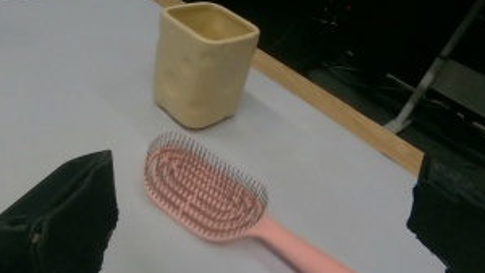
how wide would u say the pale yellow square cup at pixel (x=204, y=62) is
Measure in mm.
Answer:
Around 98 mm
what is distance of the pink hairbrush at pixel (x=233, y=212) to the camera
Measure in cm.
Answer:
Around 30.5 cm
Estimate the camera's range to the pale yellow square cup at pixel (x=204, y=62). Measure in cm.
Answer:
Around 33.4 cm
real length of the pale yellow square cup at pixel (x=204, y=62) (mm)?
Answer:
Around 138 mm
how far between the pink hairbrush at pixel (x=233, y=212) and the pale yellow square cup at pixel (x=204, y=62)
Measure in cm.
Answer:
Around 14.3 cm
